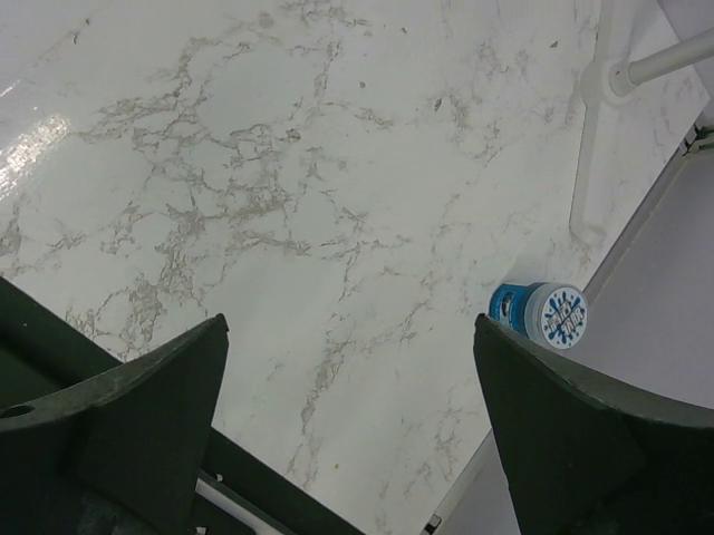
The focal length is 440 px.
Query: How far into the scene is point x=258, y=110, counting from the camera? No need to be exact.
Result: 0.36m
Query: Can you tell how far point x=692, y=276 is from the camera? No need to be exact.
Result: 0.49m
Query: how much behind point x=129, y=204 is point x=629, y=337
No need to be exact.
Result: 0.16m
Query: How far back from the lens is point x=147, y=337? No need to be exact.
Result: 0.34m
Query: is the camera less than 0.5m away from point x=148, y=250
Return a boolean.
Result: true
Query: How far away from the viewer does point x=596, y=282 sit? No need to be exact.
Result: 0.53m
